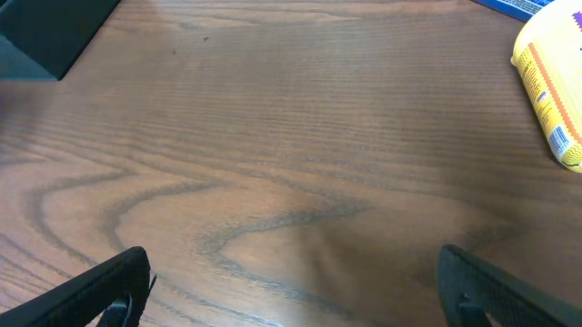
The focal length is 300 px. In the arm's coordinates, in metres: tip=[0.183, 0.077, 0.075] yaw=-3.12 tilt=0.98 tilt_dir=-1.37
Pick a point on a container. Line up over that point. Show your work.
Container: at (546, 59)
Going straight down, the gripper lands at: (327, 297)
Offset right in the image ~ 0.134 m
Offset up in the image ~ 0.114 m
Image right, in the arm's axes = (cos(yaw), sin(yaw)) = (cos(-3.12), sin(-3.12)) = (-1.000, -0.022)
Image up, in the arm's axes = (-sin(yaw), cos(yaw)) = (0.022, -1.000)
Move = offset right * image right + offset up * image up = 0.134 * (-1.000, -0.022) + 0.114 * (0.022, -1.000) = (-0.131, -0.117) m
Goal = tip + move = (0.183, 0.077) + (-0.131, -0.117) = (0.052, -0.040) m
Length of the move = sqrt((-0.131)**2 + (-0.117)**2) = 0.176 m
Already lined up (within 0.02 m)? 0.176 >= 0.02, so no
